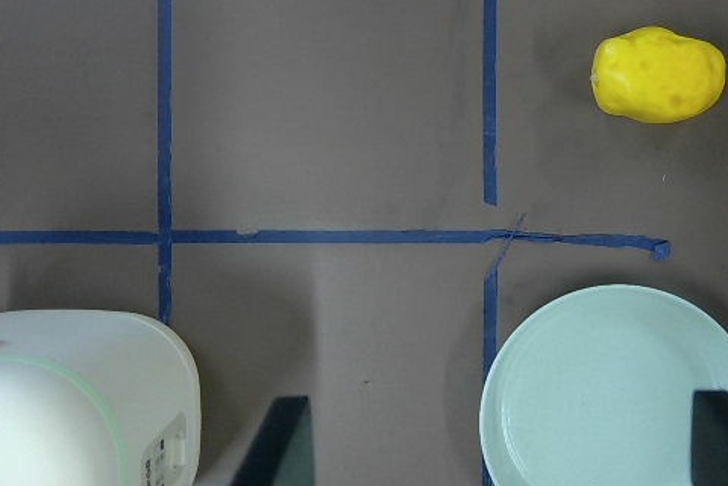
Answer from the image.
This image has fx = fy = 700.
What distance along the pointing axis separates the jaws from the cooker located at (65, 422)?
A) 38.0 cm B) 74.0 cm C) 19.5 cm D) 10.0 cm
C) 19.5 cm
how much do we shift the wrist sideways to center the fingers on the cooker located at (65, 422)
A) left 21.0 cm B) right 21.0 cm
A) left 21.0 cm
